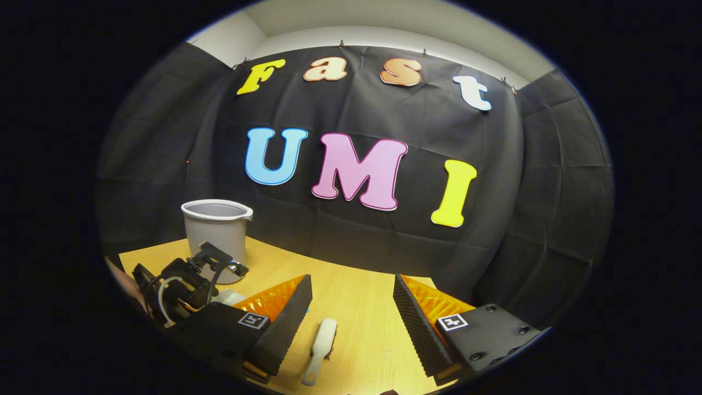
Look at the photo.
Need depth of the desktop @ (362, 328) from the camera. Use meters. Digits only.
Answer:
0.34
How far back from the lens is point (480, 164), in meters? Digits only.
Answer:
0.60
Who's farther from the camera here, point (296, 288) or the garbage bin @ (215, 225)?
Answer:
garbage bin @ (215, 225)
